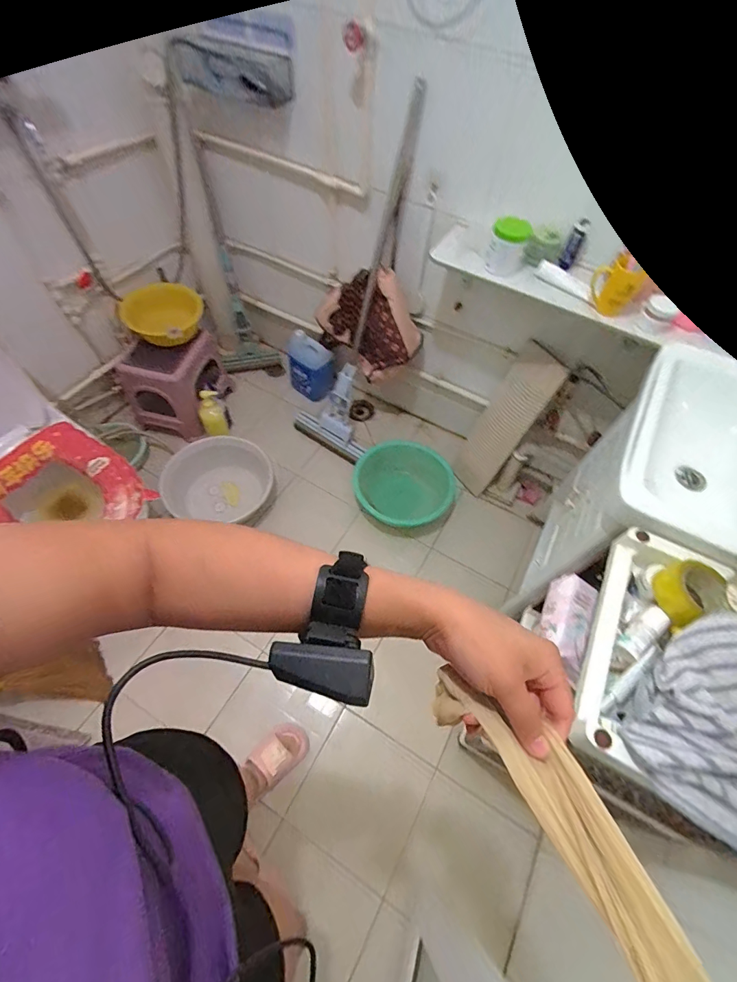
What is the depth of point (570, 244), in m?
0.89
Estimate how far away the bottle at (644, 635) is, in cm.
61.1
